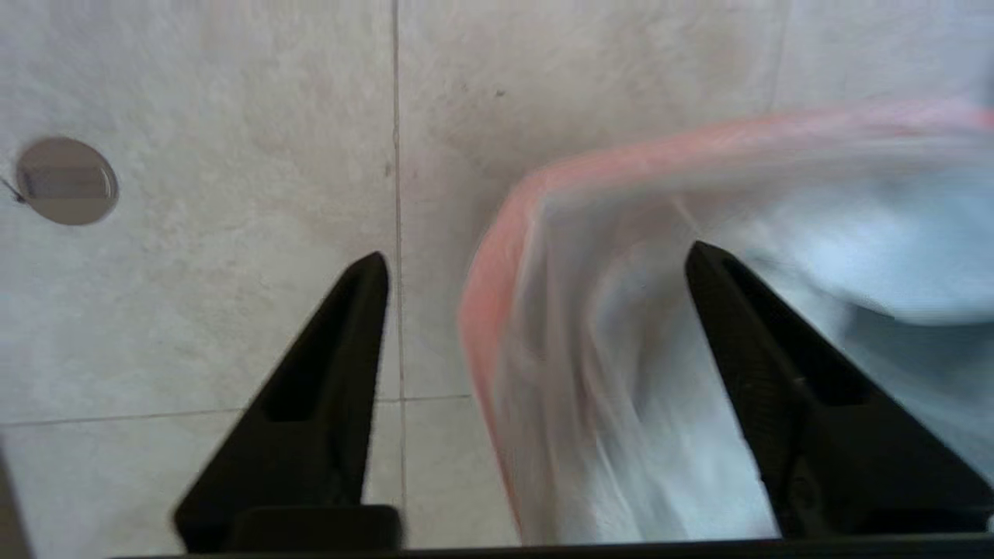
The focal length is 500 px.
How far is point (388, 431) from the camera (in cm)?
44.3
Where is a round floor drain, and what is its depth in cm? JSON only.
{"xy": [67, 183], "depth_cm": 35.1}
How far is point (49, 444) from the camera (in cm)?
39.8
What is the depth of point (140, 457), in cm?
41.4
